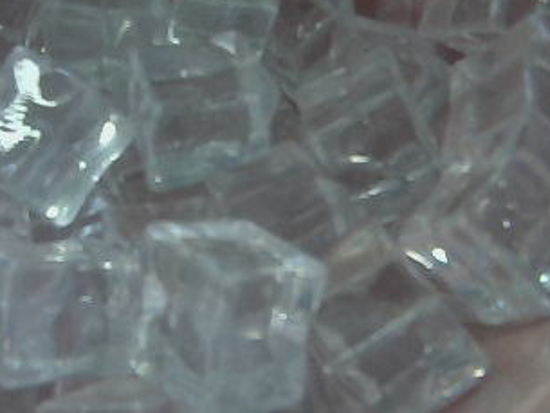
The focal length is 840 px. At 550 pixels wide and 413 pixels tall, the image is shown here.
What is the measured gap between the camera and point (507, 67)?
173mm

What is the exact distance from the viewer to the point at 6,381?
0.500ft

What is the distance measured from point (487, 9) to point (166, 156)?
79 millimetres

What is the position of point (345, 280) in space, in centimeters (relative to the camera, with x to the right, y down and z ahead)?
(1.3, 1.4, 15.8)

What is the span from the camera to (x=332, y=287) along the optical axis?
158 millimetres

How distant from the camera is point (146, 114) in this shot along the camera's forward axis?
161 millimetres

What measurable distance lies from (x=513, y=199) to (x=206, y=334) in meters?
0.061

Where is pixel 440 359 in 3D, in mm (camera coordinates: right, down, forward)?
(29, 27, 152)

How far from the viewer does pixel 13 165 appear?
16.1cm

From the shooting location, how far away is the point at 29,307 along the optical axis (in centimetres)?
15.3

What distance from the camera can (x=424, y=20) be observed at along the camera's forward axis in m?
0.193

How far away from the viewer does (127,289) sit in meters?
0.154

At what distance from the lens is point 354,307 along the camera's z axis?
15.6 cm

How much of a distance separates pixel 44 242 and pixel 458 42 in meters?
0.100

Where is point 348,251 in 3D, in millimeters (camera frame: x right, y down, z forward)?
(14, 8, 159)

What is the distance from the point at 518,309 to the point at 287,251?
42 millimetres
